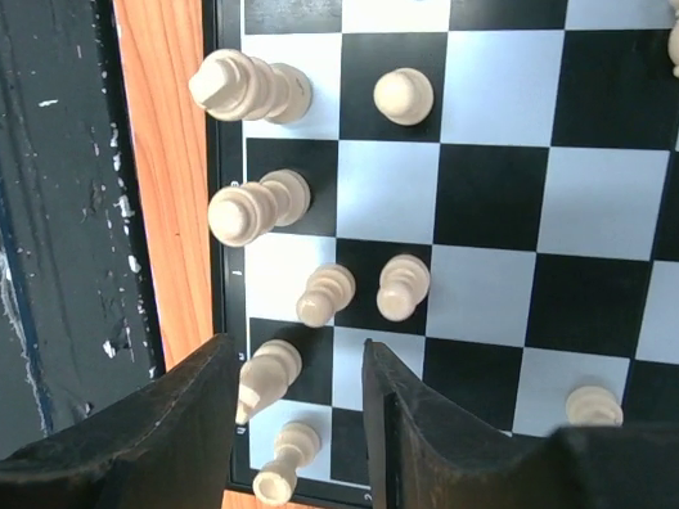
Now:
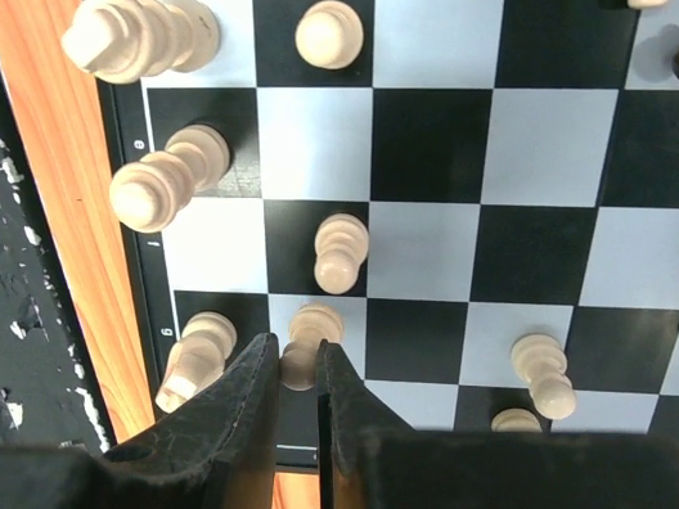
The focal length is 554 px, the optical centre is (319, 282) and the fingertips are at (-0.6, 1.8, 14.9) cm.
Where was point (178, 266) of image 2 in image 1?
[255, 295]
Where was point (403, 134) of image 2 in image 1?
[465, 185]
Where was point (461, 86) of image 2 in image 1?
[520, 144]
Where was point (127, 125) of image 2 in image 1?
[226, 166]
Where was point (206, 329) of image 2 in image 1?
[274, 353]
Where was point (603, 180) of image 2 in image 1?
[657, 235]
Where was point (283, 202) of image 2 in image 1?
[354, 241]
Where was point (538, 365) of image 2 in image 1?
[592, 414]
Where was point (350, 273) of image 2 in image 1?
[409, 302]
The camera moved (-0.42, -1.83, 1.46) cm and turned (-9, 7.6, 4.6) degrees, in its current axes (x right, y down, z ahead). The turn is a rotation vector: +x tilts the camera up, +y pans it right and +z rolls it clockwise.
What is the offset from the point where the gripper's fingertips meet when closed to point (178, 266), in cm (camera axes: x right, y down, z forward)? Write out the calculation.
Match in image 1: (255, 295)
Lens distortion: small
Without the rotation = (255, 295) rotated by (9, -7.6, -4.6) degrees = (176, 215)
Shift in y = 215 - 266 = -51 px
Pixels from centre = 215 - 282 = -67 px
Depth = (focal length · move down - pixels from centre · move ahead) / shift = (554 · (-1.83) - (-67) · 1.46) / (-51) = (-1013.82 - (-97.82)) / (-51) = -916 / (-51) = 18.0 cm
Right of the camera = (x - centre x) · depth / focal length = (178 - 319) · 18.0 / 554 = -4.6 cm
Down from the camera = (y - centre y) · depth / focal length = (266 - 282) · 18.0 / 554 = -0.5 cm
Offset = (right, down, depth) - fingertips = (-4.6, -0.5, 18.0) - (-0.6, 1.8, 14.9) = (-4.0, -2.3, 3.1) cm
If I closed now, would that point be between the fingertips? no
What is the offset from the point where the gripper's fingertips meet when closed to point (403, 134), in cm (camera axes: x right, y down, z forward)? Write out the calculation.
Match in image 1: (465, 185)
Lens distortion: small
Without the rotation = (465, 185) rotated by (9, -7.6, -4.6) degrees = (381, 87)
Shift in y = 87 - 134 = -47 px
Pixels from centre = 87 - 282 = -195 px
Depth = (focal length · move down - pixels from centre · move ahead) / shift = (554 · (-1.83) - (-195) · 1.46) / (-47) = (-1013.82 - (-284.7)) / (-47) = -729.12 / (-47) = 15.5 cm
Right of the camera = (x - centre x) · depth / focal length = (403 - 319) · 15.5 / 554 = 2.4 cm
Down from the camera = (y - centre y) · depth / focal length = (134 - 282) · 15.5 / 554 = -4.1 cm
Offset = (right, down, depth) - fingertips = (2.4, -4.1, 15.5) - (-0.6, 1.8, 14.9) = (3.0, -5.9, 0.6) cm
If I closed now, would that point be between the fingertips? no
